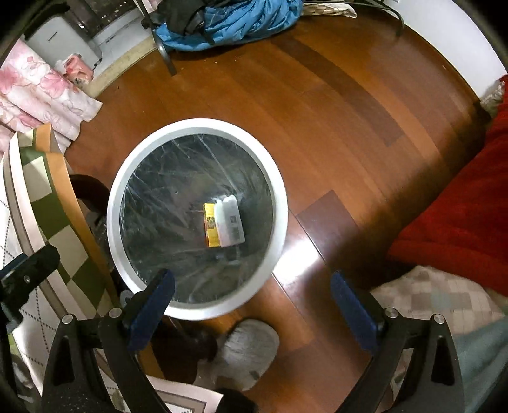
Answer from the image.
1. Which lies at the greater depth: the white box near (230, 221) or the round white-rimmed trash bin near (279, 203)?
Out of the white box near (230, 221) and the round white-rimmed trash bin near (279, 203), the one further from the camera is the white box.
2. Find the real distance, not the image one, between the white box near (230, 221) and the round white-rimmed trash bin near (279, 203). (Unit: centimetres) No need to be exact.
Going straight from the white box near (230, 221) to the round white-rimmed trash bin near (279, 203) covers 25 cm.
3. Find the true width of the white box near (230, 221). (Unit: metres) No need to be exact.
Width-wise, the white box near (230, 221) comes in at 0.06 m.
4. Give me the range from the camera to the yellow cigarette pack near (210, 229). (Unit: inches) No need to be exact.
Seen from the camera, the yellow cigarette pack near (210, 229) lies at a depth of 17 in.
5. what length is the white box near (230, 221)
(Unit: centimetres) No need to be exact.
The span of the white box near (230, 221) along its longest direction is 10 cm.
